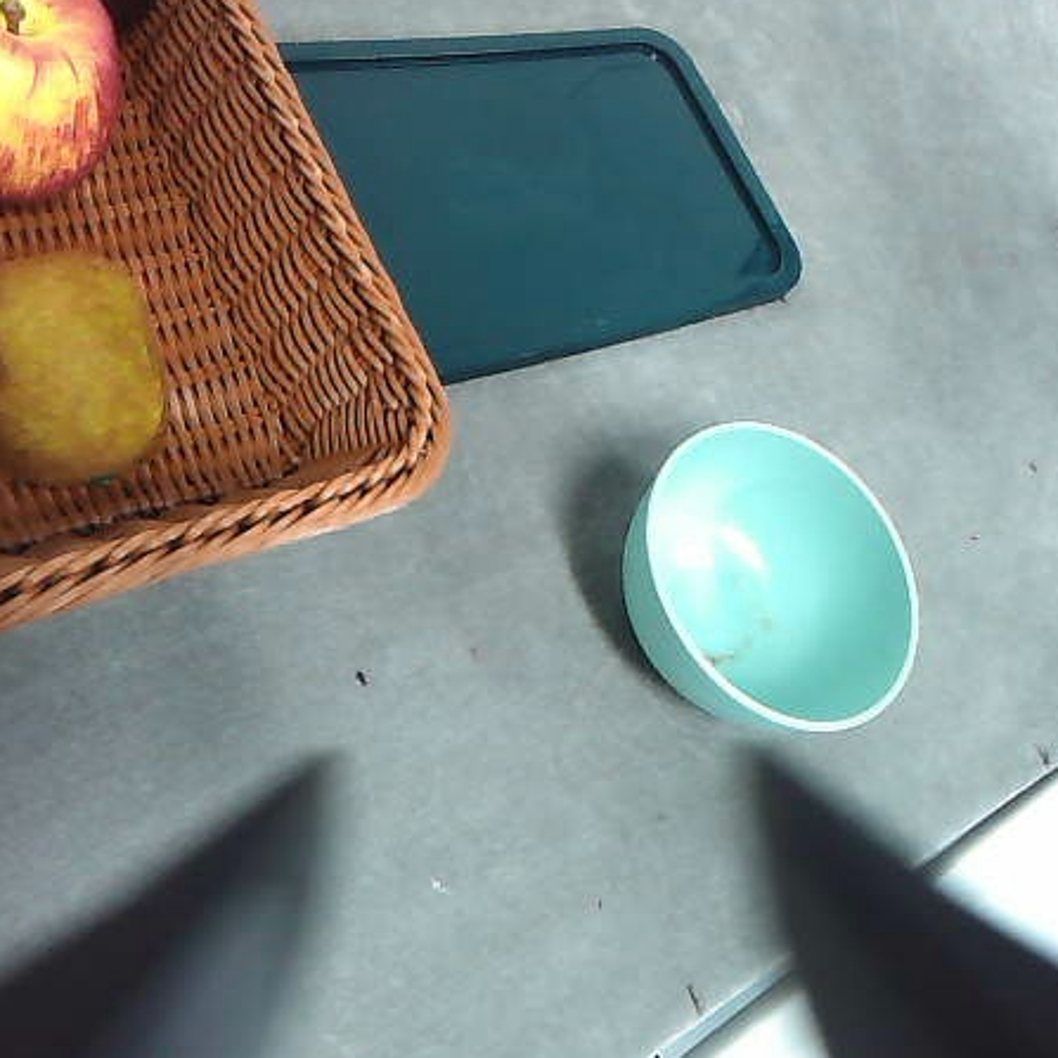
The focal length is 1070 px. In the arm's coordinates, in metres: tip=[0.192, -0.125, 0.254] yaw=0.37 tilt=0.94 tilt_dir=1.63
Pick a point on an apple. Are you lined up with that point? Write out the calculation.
Apple: at (1, 72)
Going straight down, the gripper lands at: (234, 999)
Gap right in the image ≈ -0.111 m
Gap up in the image ≈ 0.230 m
Image right, in the arm's axes = (cos(yaw), sin(yaw)) = (cos(0.37), sin(0.37)) = (0.932, 0.362)
Image up, in the arm's axes = (-sin(yaw), cos(yaw)) = (-0.362, 0.932)
Move = gap right × image right + gap up × image up = -0.111 × (0.932, 0.362) + 0.230 × (-0.362, 0.932) = (-0.187, 0.174) m
Goal = tip + move = (0.192, -0.125) + (-0.187, 0.174) = (0.005, 0.049) m
Distance to move = √((-0.187)² + 0.174²) = 0.255 m
Lined up (within 0.02 m)? 0.255 ≥ 0.02, so no
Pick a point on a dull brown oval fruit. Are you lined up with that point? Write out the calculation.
Dull brown oval fruit: at (65, 372)
Going straight down, the gripper lands at: (234, 999)
Gap right in the image ≈ -0.078 m
Gap up in the image ≈ 0.151 m
Image right, in the arm's axes = (cos(yaw), sin(yaw)) = (cos(0.37), sin(0.37)) = (0.932, 0.362)
Image up, in the arm's axes = (-sin(yaw), cos(yaw)) = (-0.362, 0.932)
Move = gap right × image right + gap up × image up = -0.078 × (0.932, 0.362) + 0.151 × (-0.362, 0.932) = (-0.127, 0.112) m
Goal = tip + move = (0.192, -0.125) + (-0.127, 0.112) = (0.065, -0.013) m
Distance to move = √((-0.127)² + 0.112²) = 0.169 m
Lined up (within 0.02 m)? 0.169 ≥ 0.02, so no
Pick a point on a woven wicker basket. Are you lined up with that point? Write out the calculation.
Woven wicker basket: at (304, 325)
Going straight down, the gripper lands at: (234, 999)
Gap right in the image ≈ -0.013 m, after correcting for the viewing angle (in raw pixels, the point is right of the landing spot)
Gap up in the image ≈ 0.205 m
Image right, in the arm's axes = (cos(yaw), sin(yaw)) = (cos(0.37), sin(0.37)) = (0.932, 0.362)
Image up, in the arm's axes = (-sin(yaw), cos(yaw)) = (-0.362, 0.932)
Move = gap right × image right + gap up × image up = -0.013 × (0.932, 0.362) + 0.205 × (-0.362, 0.932) = (-0.086, 0.186) m
Goal = tip + move = (0.192, -0.125) + (-0.086, 0.186) = (0.106, 0.061) m
Distance to move = √((-0.086)² + 0.186²) = 0.205 m
Lined up (within 0.02 m)? 0.205 ≥ 0.02, so no
